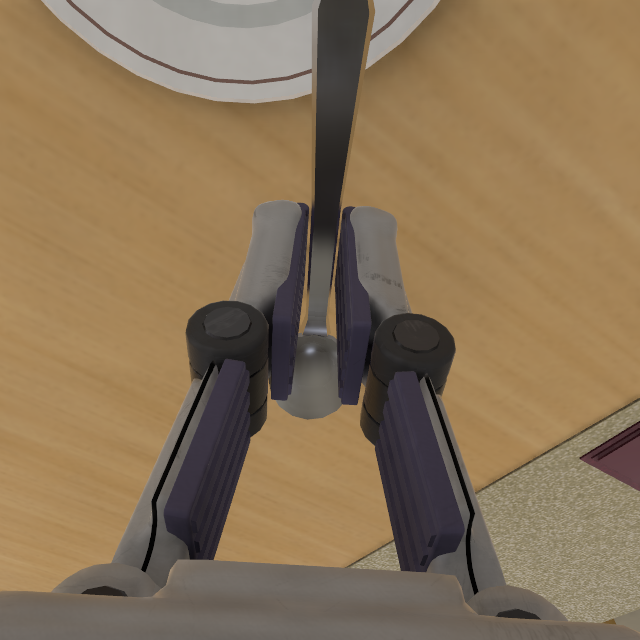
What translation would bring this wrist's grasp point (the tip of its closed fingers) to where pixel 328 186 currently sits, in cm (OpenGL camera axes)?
(0.2, 2.1, 0.6)

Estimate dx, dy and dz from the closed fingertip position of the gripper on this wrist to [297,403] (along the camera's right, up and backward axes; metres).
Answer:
(-0.008, -0.037, -0.045)

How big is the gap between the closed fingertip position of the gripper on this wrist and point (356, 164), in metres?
0.09

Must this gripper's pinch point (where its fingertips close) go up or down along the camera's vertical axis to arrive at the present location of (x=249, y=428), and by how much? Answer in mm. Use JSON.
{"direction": "down", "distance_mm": 31}

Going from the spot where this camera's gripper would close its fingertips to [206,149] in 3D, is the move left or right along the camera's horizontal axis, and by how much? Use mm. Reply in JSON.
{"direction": "left", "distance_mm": 42}

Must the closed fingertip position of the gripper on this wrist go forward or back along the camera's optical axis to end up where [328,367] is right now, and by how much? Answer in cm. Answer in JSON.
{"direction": "forward", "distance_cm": 3.8}

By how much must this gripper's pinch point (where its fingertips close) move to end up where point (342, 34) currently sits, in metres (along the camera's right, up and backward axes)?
(0.004, 0.047, 0.024)

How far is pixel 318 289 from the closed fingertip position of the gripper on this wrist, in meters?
0.01

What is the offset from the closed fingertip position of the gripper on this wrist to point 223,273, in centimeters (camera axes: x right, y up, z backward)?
(-4.1, 1.0, -10.6)

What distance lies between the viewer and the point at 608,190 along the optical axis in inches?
8.38

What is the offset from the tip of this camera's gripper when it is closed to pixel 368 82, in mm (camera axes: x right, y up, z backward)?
(16, 70, -54)

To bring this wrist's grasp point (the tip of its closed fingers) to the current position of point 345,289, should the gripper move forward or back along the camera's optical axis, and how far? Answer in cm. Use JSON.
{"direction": "back", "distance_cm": 1.8}

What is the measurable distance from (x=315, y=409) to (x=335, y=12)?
0.11 m

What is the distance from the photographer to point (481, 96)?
192 mm

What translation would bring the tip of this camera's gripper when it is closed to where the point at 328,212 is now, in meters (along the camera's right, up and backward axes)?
(0.002, 0.015, 0.002)

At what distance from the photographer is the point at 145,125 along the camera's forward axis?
201 millimetres

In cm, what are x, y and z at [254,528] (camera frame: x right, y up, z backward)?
(-4.3, -13.8, -37.4)

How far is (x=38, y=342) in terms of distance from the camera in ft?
0.89
